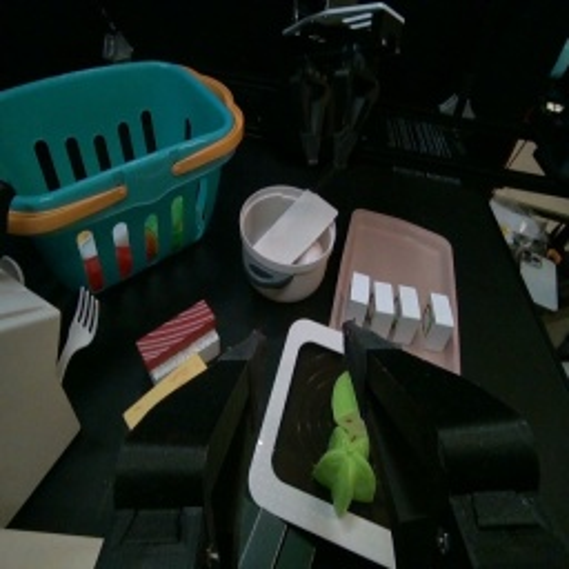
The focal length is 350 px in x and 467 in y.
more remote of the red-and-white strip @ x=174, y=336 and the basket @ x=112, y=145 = basket
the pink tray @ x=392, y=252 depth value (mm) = 496
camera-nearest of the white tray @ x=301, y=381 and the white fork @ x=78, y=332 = white fork
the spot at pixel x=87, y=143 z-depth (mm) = 467
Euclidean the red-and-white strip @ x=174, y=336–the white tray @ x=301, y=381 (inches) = 5.1
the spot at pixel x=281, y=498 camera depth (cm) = 28.0
